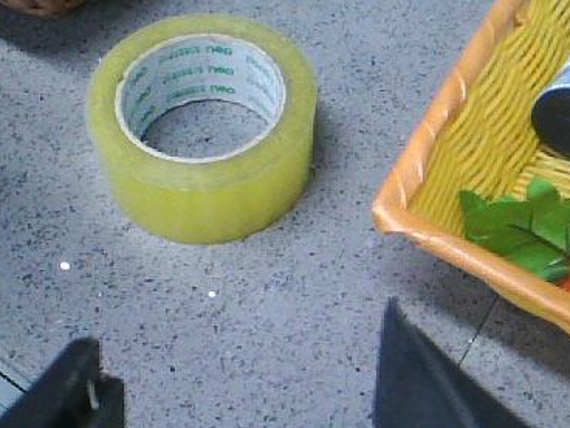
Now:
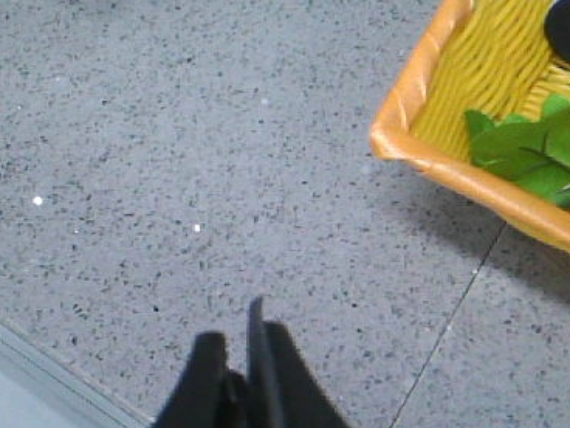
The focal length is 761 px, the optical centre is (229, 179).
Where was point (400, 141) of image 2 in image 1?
[399, 217]
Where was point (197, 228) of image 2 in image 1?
[212, 294]
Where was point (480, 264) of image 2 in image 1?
[476, 333]
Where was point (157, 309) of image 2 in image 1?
[173, 369]
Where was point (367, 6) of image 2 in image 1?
[371, 95]
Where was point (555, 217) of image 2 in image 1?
[543, 290]
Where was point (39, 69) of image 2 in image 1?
[70, 145]
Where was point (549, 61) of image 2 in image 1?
[536, 148]
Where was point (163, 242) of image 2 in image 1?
[180, 307]
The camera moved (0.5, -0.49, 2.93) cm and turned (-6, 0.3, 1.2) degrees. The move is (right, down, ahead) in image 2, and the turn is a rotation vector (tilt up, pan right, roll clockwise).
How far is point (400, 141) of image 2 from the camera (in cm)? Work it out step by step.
Same point in image 1: (399, 217)
Lens distortion: small
With the camera's turn undone = (399, 217) rotated by (6, -0.3, -1.2) degrees = (395, 134)
Disparity in y = 134 - 141 = -7 px, too small to triangulate
Depth by eye: about 26.3 cm
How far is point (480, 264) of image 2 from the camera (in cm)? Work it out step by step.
Same point in image 1: (476, 333)
Lens distortion: small
With the camera's turn undone = (476, 333) rotated by (6, -0.3, -1.2) degrees = (470, 246)
Disparity in y = 246 - 264 = -18 px
Pixels from centre = 246 - 179 = 67 px
Depth = (focal length * move down - pixels from centre * move ahead) / disparity = (761 * (-0.49) - 67 * 2.93) / (-18) = (-372.89 - 196.31) / (-18) = -569.2 / (-18) = 31.6 cm
